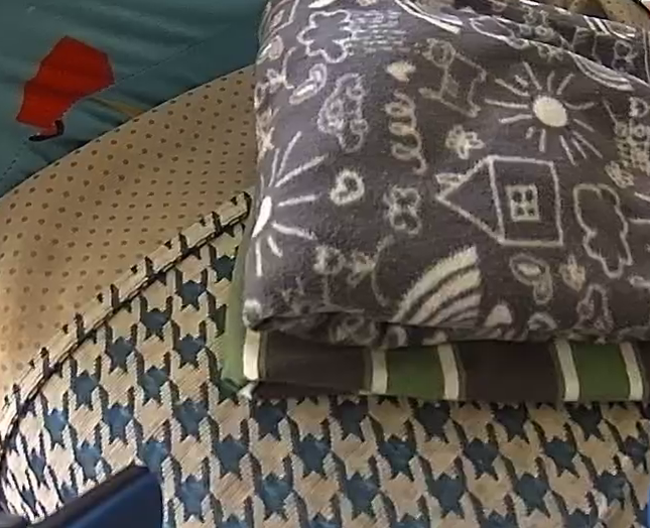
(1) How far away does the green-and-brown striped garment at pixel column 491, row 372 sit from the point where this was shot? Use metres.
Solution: 0.293 metres
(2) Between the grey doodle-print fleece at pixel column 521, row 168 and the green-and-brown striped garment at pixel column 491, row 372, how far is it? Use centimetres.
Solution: 8.2 centimetres
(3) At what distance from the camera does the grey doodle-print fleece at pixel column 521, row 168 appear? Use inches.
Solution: 11.3 inches
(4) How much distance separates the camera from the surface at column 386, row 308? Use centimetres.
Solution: 26.7 centimetres
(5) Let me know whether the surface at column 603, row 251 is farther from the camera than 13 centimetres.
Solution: yes
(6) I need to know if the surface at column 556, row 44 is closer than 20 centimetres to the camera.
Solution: no
